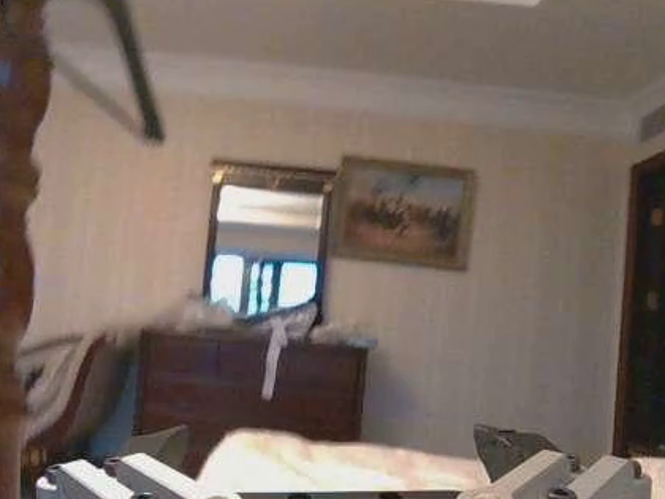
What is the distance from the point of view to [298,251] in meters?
3.706

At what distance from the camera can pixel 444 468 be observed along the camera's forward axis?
156.0 centimetres

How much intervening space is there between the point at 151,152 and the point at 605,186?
2775 mm

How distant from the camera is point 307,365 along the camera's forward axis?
318.5 cm

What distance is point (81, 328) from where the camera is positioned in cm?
356.6

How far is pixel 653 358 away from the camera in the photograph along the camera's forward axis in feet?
11.636

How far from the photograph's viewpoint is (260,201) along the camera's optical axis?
371.7 cm

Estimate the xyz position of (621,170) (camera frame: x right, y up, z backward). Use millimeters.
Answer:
(1781, 483, -3989)

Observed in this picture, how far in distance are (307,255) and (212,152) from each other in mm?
844

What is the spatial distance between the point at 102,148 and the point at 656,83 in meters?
3.217

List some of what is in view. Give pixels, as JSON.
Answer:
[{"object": "hanger", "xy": [127, 57]}]

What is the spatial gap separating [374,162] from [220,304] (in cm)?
129.6

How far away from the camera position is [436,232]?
382.6 centimetres

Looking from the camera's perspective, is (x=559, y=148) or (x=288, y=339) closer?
(x=288, y=339)

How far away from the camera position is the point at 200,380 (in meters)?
3.124

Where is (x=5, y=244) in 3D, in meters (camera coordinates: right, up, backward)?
(-0.349, 0.005, -0.648)
